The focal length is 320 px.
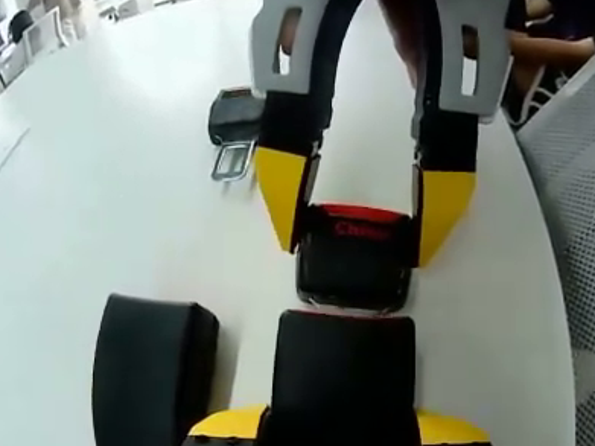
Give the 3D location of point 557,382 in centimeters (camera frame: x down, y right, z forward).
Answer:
(7.3, 12.1, 9.9)

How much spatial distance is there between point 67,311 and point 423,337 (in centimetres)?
18.6

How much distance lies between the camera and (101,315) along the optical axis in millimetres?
140

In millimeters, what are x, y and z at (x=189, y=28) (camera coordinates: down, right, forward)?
(-267, -153, 364)

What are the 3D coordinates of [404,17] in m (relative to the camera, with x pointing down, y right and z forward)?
(-0.092, 0.043, 0.115)

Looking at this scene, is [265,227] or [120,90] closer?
[265,227]

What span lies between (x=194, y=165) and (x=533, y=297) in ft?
0.680

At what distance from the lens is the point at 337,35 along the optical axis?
107 mm

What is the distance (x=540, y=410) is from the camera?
0.309ft

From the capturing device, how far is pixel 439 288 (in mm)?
135

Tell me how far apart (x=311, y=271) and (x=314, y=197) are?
0.176ft

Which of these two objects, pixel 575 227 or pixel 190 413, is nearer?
pixel 190 413

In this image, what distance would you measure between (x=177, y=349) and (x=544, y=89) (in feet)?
2.642

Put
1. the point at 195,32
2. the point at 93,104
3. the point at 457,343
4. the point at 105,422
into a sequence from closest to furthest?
the point at 105,422 → the point at 457,343 → the point at 93,104 → the point at 195,32

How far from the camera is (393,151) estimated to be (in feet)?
0.612

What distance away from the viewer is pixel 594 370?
100mm

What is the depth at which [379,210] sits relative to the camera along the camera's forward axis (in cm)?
13.0

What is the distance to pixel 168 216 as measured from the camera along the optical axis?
0.562ft

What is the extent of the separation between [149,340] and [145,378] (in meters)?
0.014

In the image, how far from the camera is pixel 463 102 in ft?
0.330

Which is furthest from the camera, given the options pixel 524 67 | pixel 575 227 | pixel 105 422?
pixel 524 67

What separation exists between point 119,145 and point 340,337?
218 mm

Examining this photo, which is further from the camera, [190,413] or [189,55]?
[189,55]
